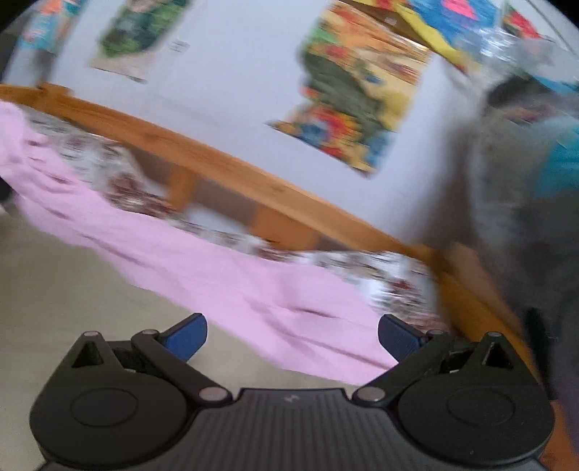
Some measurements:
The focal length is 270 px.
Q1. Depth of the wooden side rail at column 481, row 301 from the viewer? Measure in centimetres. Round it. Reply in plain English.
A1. The range from the camera to the wooden side rail at column 481, row 301 is 34 cm.

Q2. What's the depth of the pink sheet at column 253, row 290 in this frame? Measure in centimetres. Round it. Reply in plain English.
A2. The camera sees the pink sheet at column 253, row 290 at a depth of 34 cm.

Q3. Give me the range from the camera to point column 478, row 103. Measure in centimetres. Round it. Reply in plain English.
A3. Measured from the camera, point column 478, row 103 is 40 cm away.

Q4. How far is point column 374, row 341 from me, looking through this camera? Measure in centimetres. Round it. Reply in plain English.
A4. The z-distance from the camera to point column 374, row 341 is 27 cm.

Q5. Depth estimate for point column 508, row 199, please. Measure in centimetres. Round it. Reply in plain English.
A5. Point column 508, row 199 appears at a camera distance of 24 cm.

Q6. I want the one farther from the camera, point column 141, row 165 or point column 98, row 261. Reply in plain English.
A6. Of the pair point column 141, row 165 and point column 98, row 261, the one farther out is point column 141, row 165.

